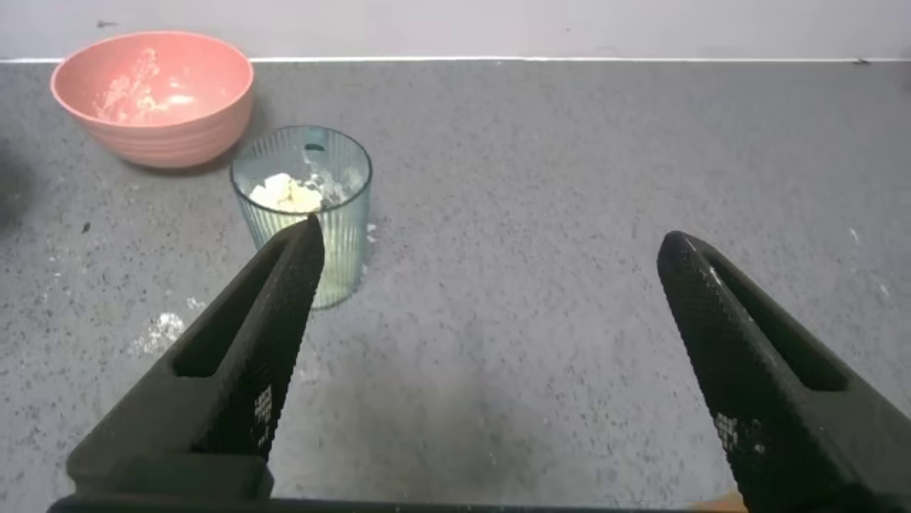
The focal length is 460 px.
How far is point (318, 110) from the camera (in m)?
0.50
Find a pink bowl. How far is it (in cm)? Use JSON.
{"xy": [153, 87], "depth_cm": 44.1}
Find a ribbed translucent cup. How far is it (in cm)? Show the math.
Pixel: (308, 151)
Edges: (281, 128), (351, 293)
Span in the image = sqrt((351 - 281)**2 + (293 - 128)**2) = 179 px
Real span ~ 12.8 cm
Distance from the camera = focal length * real span / span in the image = 460 * 12.8 / 179 = 32.9 cm
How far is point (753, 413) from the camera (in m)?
0.08
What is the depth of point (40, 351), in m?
0.30
